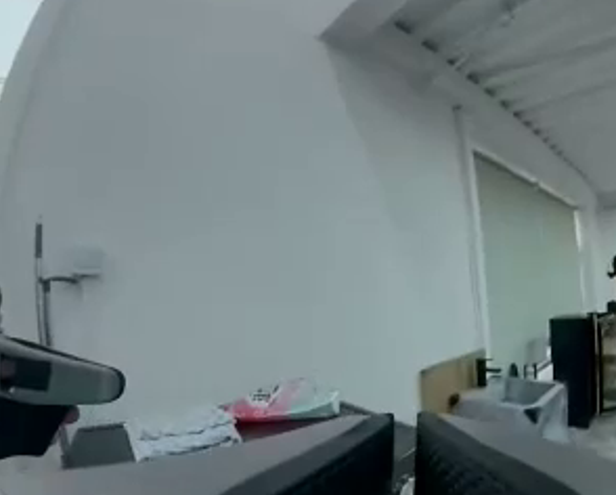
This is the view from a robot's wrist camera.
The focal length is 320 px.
Q: How far off is the point at 357,101 from whoever took this picture (cm)? Tell me briefly.
A: The scene depth at the point at 357,101 is 152 centimeters.
Q: Given 50 centimeters, is the point at 162,112 nearer the camera than that?
A: no
Q: Which is the more faraway one, the point at 281,175 or the point at 361,177? Answer in a sentence.
A: Of the pair the point at 281,175 and the point at 361,177, the one farther out is the point at 361,177.
Q: Compare the depth of the point at 275,160 and the point at 468,36. Which is farther? Answer in a sentence.
A: When the point at 275,160 and the point at 468,36 are compared by camera distance, the farther is the point at 468,36.
Q: How far does the camera sit from the point at 397,101 (cm)? Answer in a sentence.
A: The point at 397,101 appears at a camera distance of 168 centimeters.
